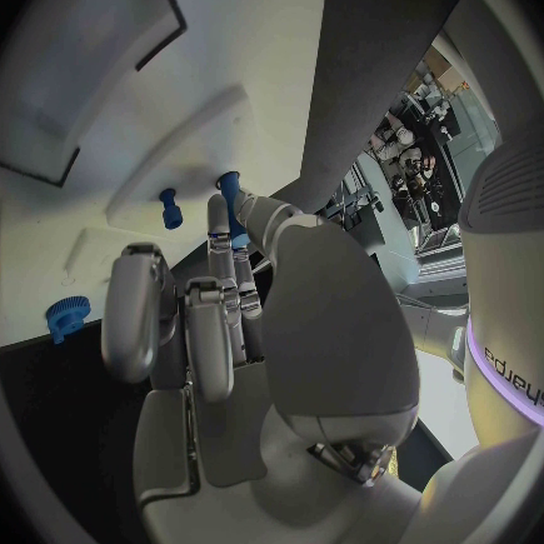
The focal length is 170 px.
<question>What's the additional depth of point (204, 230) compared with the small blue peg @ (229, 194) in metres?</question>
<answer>0.077</answer>
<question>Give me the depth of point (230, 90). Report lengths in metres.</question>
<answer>0.066</answer>
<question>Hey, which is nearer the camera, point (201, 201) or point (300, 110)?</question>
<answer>point (300, 110)</answer>
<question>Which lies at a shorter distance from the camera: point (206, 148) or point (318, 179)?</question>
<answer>point (206, 148)</answer>
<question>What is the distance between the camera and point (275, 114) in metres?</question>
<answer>0.098</answer>
